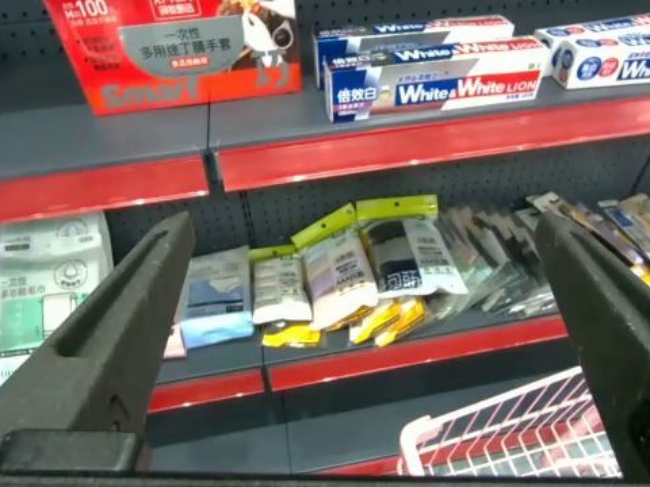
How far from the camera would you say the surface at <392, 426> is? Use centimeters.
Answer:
The camera is 104.1 cm from the surface at <392, 426>.
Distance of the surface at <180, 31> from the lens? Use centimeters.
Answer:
I'd estimate 46.2 cm.
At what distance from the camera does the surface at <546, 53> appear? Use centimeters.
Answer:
45.3 cm, roughly.
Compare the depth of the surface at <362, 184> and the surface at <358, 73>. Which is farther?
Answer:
The surface at <362, 184> is deeper.
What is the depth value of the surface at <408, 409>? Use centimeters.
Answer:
It's about 106.7 cm away.
